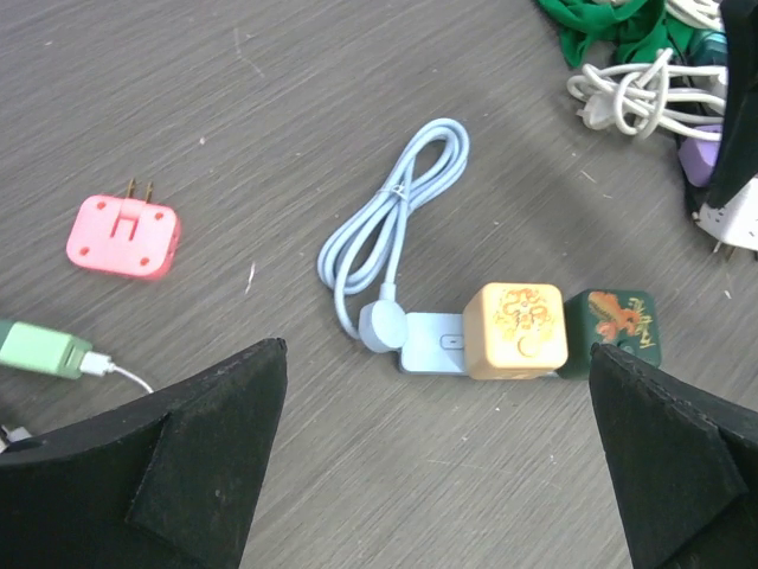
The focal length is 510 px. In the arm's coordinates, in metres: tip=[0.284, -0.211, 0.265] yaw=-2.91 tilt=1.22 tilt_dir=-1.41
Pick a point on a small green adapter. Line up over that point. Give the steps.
Small green adapter: at (25, 346)
Going straight down, the gripper lands at: (375, 423)
Error right in the picture ≈ -0.220 m
Error up in the picture ≈ 0.036 m
Picture right, in the arm's axes = (cos(yaw), sin(yaw)) = (cos(-2.91), sin(-2.91)) = (-0.973, -0.230)
Picture up, in the arm's axes = (-sin(yaw), cos(yaw)) = (0.230, -0.973)
Move = error right × picture right + error up × picture up = -0.220 × (-0.973, -0.230) + 0.036 × (0.230, -0.973) = (0.222, 0.016) m
Target = tip + move = (0.284, -0.211) + (0.222, 0.016) = (0.506, -0.195) m
Length of the move = √(0.222² + 0.016²) = 0.223 m
Already lined up (within 0.02 m)? 0.223 ≥ 0.02, so no
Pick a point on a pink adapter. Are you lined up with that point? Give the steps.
Pink adapter: at (126, 230)
Going straight down, the gripper lands at: (375, 423)
Error right in the picture ≈ -0.186 m
Error up in the picture ≈ 0.127 m
Picture right, in the arm's axes = (cos(yaw), sin(yaw)) = (cos(-2.91), sin(-2.91)) = (-0.973, -0.230)
Picture up, in the arm's axes = (-sin(yaw), cos(yaw)) = (0.230, -0.973)
Move = error right × picture right + error up × picture up = -0.186 × (-0.973, -0.230) + 0.127 × (0.230, -0.973) = (0.210, -0.081) m
Target = tip + move = (0.284, -0.211) + (0.210, -0.081) = (0.494, -0.292) m
Length of the move = √(0.210² + (-0.081)²) = 0.225 m
Lined up (within 0.02 m)? 0.225 ≥ 0.02, so no
